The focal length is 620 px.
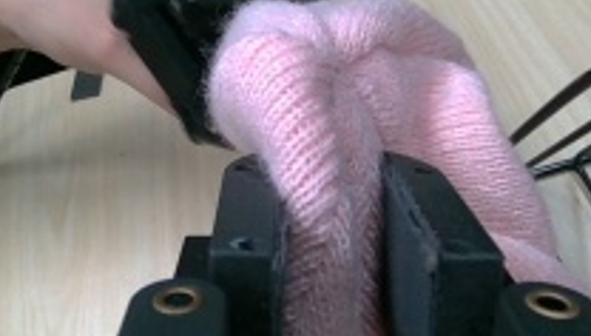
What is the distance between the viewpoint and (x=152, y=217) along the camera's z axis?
354mm

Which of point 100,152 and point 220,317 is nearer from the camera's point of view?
point 220,317

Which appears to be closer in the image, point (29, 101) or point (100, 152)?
point (100, 152)

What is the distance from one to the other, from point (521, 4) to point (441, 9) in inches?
1.90

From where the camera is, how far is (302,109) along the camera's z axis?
0.099 m

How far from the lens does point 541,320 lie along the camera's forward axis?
0.224ft

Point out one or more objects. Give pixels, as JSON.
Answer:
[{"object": "cloth", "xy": [348, 158]}]

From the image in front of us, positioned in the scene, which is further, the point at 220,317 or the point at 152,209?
the point at 152,209

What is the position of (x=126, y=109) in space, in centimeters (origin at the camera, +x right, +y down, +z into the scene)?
(-11.5, -3.9, 41.4)

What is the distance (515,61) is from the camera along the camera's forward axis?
0.364 m

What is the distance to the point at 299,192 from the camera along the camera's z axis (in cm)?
9.4

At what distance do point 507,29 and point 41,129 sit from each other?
12.35 inches

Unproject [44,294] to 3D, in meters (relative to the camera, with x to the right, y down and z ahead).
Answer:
(-0.140, 0.070, 0.337)

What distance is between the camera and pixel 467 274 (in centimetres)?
7.6

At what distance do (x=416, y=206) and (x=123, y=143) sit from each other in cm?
33.3

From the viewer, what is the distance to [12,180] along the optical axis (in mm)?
396

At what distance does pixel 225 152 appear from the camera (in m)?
0.371

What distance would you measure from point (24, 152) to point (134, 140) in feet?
0.270
